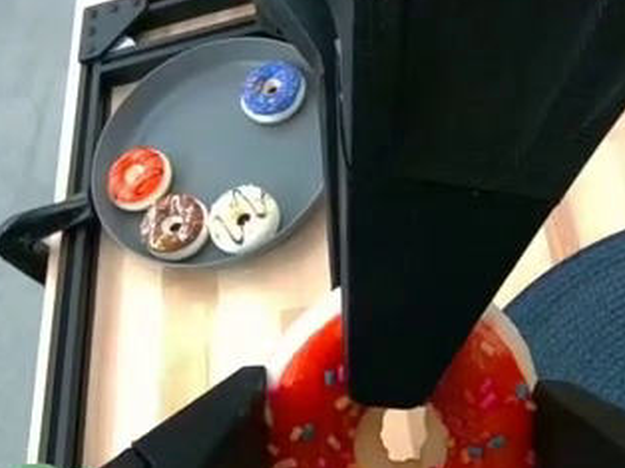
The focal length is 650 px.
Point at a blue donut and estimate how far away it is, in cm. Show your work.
Location: (271, 98)
Edges: (241, 92), (303, 92)
Apparent span = 303 − 241 = 62 px
True span ≈ 4.9 cm
Depth = focal length × true span / apparent span = 650 × 4.9 / 62 = 51.4 cm
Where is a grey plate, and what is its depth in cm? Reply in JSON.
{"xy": [184, 118], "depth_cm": 50.5}
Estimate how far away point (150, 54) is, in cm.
52.6
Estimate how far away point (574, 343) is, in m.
0.372
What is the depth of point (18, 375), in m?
1.504
